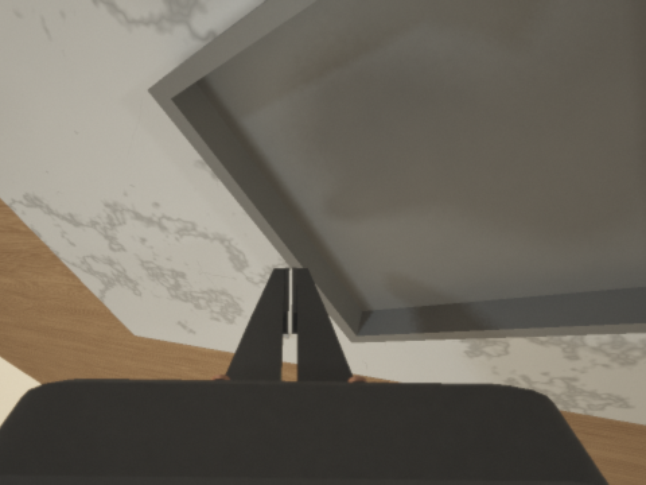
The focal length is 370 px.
[request] If I'm looking through this camera, how far away is the tray seen at (475,159) in centimetres? Number only.
[reply] 14.7
[request] If I'm looking through this camera, how far away is pixel (287,144) in centimetres? Number only.
[reply] 16.3
[request] If I'm looking through this camera, how far away is pixel (502,282) in centimetres? Number only.
[reply] 18.9
[request] If I'm looking through this camera, how far away is pixel (269,174) in centimetres? Number only.
[reply] 17.7
[request] If I'm looking through this camera, how far away is pixel (630,391) in centimetres? Number only.
[reply] 23.0
[request] If I'm looking through this camera, how far away is pixel (225,210) in centimetres? Number only.
[reply] 20.8
